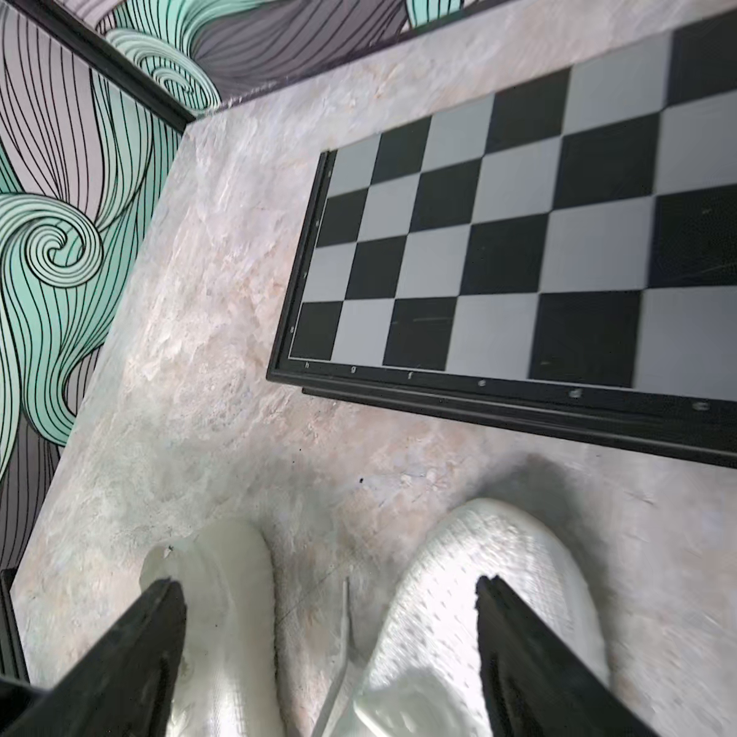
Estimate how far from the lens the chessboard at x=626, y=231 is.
0.161 metres

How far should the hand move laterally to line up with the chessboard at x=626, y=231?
right: 0.118 metres

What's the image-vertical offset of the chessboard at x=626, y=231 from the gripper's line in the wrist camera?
up: 0.059 metres

